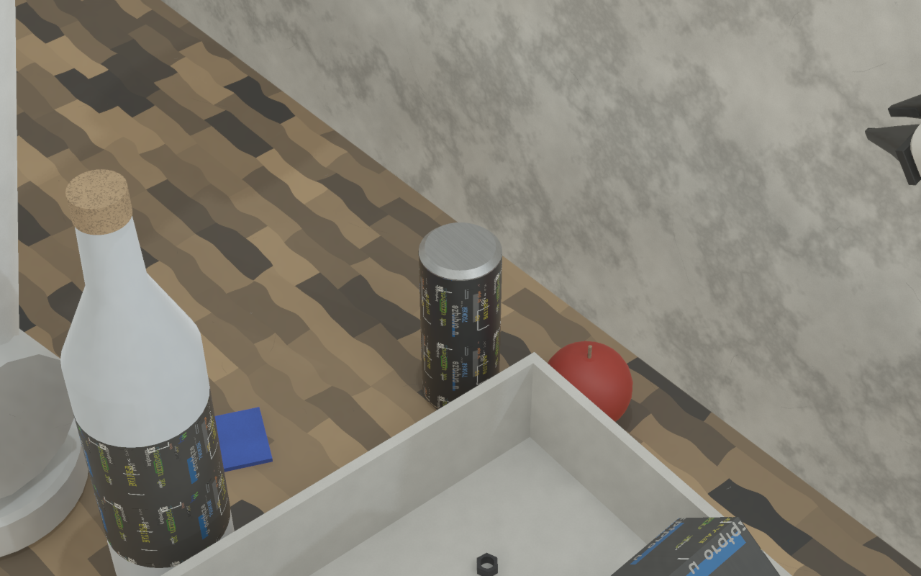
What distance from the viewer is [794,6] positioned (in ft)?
3.596

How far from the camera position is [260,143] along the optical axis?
126.2 centimetres

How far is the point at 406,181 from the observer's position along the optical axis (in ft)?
5.389

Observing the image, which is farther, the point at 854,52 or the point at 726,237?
the point at 726,237

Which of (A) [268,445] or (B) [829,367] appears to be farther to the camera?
(B) [829,367]

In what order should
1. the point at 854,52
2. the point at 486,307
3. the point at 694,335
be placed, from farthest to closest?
1. the point at 694,335
2. the point at 854,52
3. the point at 486,307

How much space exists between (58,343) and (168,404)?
30.7cm

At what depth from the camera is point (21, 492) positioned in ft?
3.146

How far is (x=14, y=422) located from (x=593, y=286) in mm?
675

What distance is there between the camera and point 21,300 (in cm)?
113.1

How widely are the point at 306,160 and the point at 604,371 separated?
0.361 meters

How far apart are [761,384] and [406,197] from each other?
1.184 ft

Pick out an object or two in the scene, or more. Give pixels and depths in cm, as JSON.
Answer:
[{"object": "can", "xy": [459, 309], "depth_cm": 97.7}, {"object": "bottle", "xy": [139, 394], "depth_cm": 81.0}]

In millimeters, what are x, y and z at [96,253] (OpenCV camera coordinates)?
(-181, -17, 768)

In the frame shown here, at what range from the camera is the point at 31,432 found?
936 millimetres

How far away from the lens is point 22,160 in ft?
4.090

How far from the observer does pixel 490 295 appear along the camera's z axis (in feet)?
3.212

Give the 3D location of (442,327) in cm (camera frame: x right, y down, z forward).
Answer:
(-1.1, 2.6, 99.2)
